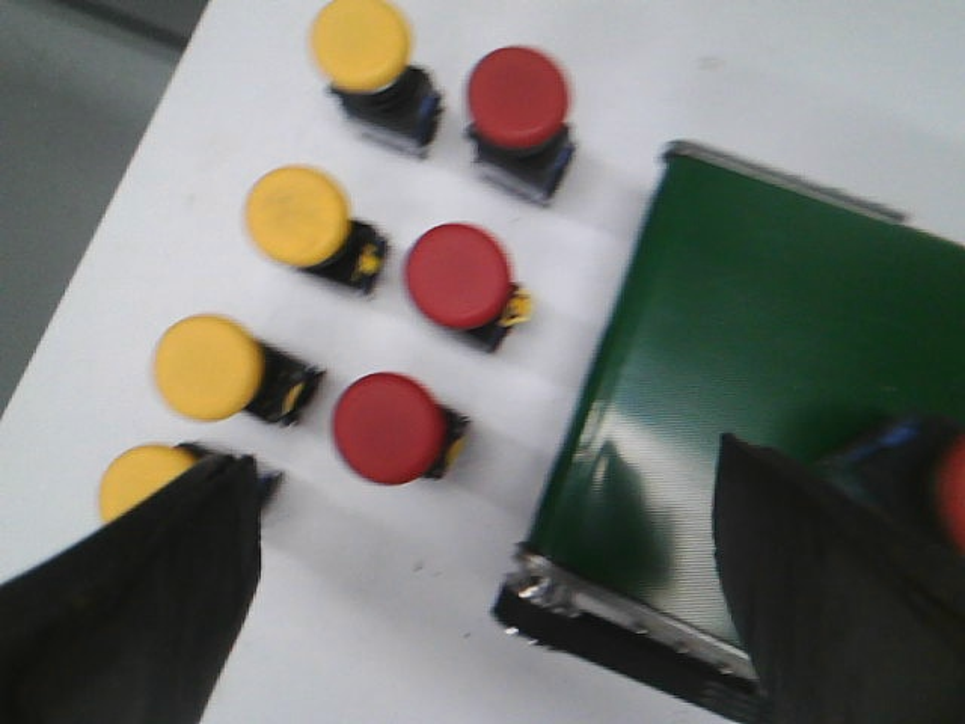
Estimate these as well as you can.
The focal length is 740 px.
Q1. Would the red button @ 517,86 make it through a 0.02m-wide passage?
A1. no

